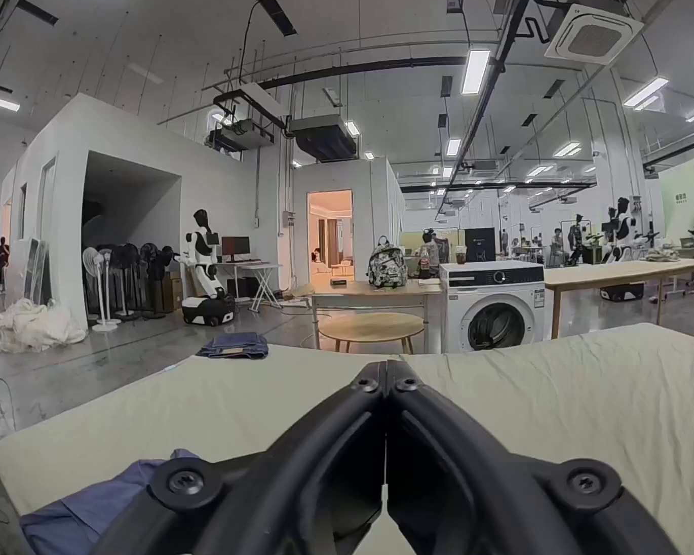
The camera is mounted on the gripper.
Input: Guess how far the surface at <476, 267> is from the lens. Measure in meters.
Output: 1.588
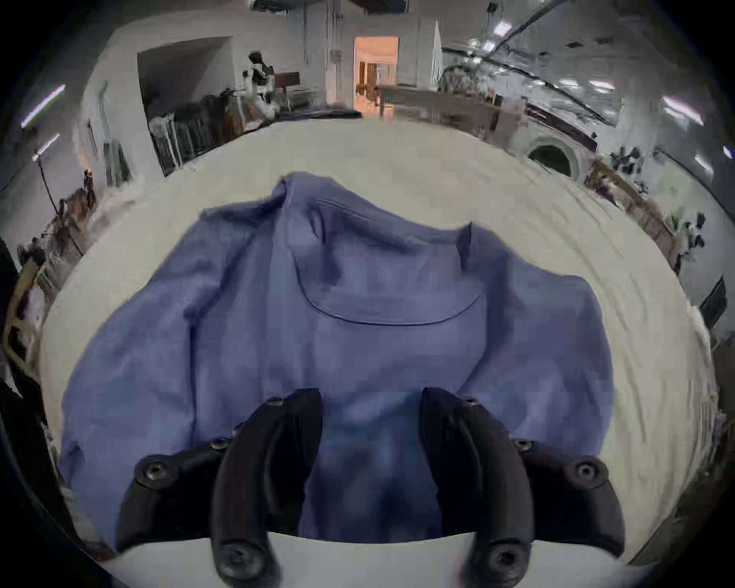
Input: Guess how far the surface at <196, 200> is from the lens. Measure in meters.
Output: 0.238
